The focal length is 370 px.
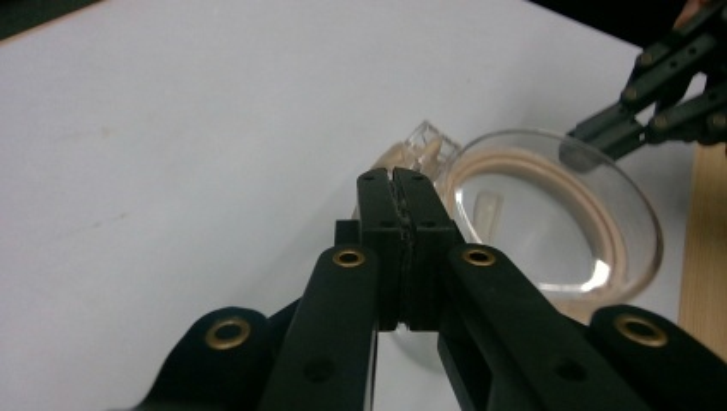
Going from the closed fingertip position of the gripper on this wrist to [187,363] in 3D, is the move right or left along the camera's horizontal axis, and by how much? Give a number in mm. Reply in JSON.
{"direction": "left", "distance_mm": 35}

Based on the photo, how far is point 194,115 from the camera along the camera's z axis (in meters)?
0.27

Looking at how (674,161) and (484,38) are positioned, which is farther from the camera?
(484,38)

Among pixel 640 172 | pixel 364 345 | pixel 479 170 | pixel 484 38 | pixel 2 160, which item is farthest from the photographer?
pixel 484 38

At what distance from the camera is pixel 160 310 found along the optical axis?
192 mm

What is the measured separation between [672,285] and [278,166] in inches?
11.01

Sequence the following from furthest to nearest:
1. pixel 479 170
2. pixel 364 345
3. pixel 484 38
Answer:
pixel 484 38 → pixel 479 170 → pixel 364 345

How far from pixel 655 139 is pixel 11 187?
368 mm

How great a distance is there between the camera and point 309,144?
0.889 ft

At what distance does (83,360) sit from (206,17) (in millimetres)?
294

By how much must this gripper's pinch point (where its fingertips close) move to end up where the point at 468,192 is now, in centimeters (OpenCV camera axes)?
(3.8, -0.8, 5.7)

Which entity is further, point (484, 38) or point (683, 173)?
point (484, 38)

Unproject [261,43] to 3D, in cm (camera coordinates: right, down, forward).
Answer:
(-9.1, -14.4, 32.8)

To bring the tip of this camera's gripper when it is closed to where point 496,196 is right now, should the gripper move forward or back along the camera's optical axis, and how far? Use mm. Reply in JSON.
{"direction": "forward", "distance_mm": 60}

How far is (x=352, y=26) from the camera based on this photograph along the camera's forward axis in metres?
0.36

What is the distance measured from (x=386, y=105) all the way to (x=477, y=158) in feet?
0.52

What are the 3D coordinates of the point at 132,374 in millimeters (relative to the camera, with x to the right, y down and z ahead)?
(-110, 80, 175)

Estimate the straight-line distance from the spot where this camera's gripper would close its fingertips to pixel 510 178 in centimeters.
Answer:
8.4

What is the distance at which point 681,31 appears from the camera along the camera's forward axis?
0.20 m

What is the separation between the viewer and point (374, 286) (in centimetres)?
6.9

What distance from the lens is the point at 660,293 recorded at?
0.24 meters

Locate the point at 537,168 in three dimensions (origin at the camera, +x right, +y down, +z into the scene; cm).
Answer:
(7.9, -1.7, 16.9)

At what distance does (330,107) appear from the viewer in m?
0.30

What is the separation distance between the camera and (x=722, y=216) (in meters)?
0.29

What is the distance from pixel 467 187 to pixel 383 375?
10.6 cm

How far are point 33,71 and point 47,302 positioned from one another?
18.8 cm

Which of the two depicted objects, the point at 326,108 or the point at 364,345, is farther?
the point at 326,108
